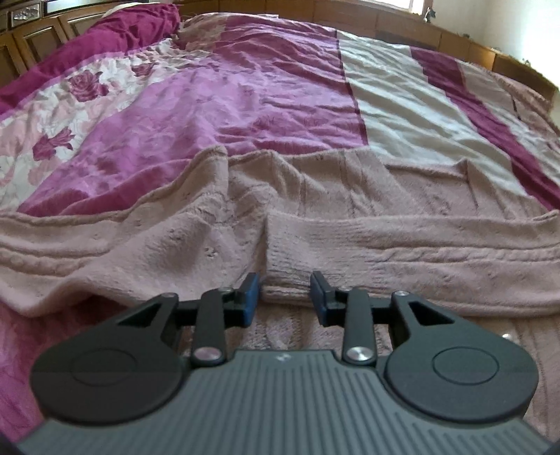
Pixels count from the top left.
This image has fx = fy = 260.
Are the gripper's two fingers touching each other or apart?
The gripper's two fingers are apart, with a gap between them.
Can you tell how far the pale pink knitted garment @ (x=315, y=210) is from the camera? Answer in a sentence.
Measured from the camera, the pale pink knitted garment @ (x=315, y=210) is 22.8 cm away.
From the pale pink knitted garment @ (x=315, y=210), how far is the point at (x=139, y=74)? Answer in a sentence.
Going straight from the pale pink knitted garment @ (x=315, y=210) to the point at (x=139, y=74) covers 67.4 cm.
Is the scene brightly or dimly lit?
Brightly lit
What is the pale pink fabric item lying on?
A bed with a patterned cover
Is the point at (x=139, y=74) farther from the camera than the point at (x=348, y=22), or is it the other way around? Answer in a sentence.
Ranking the point at (x=139, y=74) and the point at (x=348, y=22) by depth, the farther comes out as the point at (x=348, y=22).
